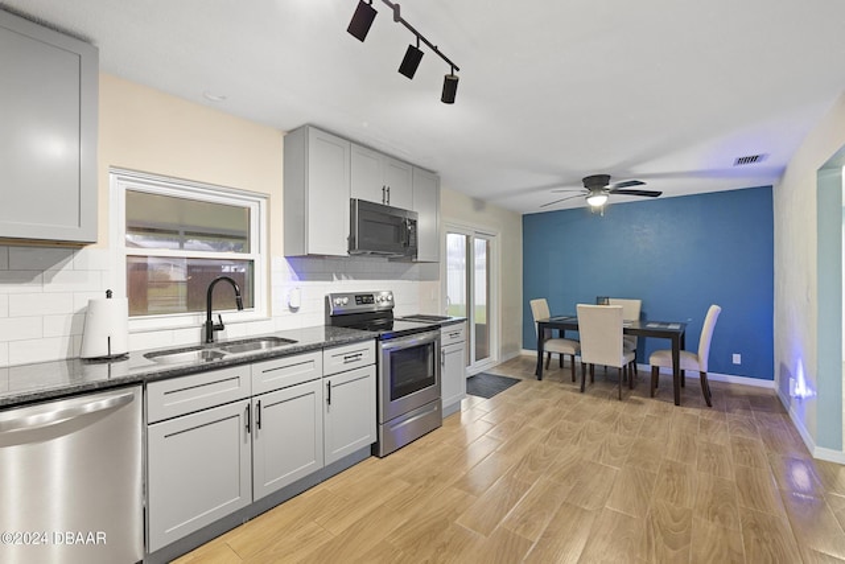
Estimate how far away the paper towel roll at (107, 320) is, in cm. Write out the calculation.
Edge pixels: (107, 290), (107, 359)
Actual span ≈ 34.9 cm
Span in pixels = 359 - 290 = 69 px
Focal length ≈ 380 px
Depth = focal length · actual span / span in pixels = 380 · 34.9 / 69 = 192.2 cm
